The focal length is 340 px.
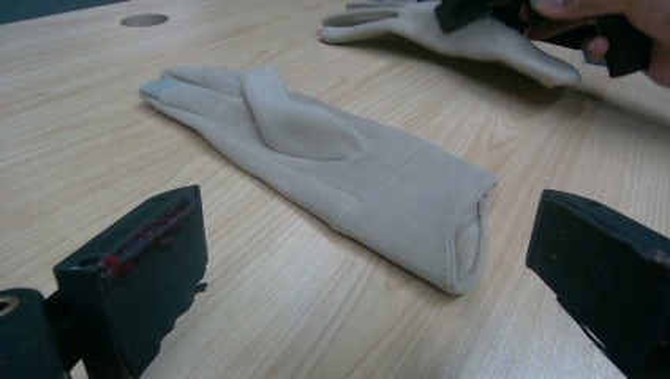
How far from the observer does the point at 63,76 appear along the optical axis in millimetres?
273

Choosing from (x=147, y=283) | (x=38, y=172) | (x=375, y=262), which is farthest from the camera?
(x=38, y=172)

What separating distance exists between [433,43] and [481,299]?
24.1 cm

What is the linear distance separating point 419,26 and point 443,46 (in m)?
0.029

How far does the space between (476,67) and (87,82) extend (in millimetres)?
329

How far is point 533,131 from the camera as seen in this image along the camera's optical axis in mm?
236

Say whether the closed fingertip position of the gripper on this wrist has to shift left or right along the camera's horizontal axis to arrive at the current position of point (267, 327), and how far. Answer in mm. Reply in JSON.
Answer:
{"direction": "left", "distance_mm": 35}

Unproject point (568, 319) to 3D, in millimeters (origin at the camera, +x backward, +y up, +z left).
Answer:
(-134, -51, -92)

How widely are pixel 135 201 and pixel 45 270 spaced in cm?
4.6

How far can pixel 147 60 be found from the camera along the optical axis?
0.988 ft

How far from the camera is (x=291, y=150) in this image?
0.661 feet

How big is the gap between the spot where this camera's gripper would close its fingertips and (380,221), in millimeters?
50

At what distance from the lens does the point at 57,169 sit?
0.188m

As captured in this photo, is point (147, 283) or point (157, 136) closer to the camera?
point (147, 283)

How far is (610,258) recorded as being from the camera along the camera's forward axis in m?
0.066

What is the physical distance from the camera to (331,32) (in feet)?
1.139

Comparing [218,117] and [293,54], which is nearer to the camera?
[218,117]

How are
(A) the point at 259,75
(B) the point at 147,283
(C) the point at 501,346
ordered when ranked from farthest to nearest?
(A) the point at 259,75
(C) the point at 501,346
(B) the point at 147,283

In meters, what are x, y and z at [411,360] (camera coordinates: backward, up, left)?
(-0.121, -0.061, -0.027)

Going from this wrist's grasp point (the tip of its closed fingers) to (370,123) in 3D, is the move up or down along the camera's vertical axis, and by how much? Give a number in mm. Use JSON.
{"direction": "up", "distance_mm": 49}

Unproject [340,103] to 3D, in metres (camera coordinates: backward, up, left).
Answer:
(-0.254, 0.064, -0.004)

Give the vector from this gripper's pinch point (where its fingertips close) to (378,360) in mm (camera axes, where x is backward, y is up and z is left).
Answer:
(-7, -53, -6)

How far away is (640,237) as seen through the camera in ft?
0.207

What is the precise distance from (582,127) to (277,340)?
0.825ft

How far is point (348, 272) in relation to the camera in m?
0.147

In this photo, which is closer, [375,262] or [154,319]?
[154,319]

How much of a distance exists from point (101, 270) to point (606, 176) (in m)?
0.249
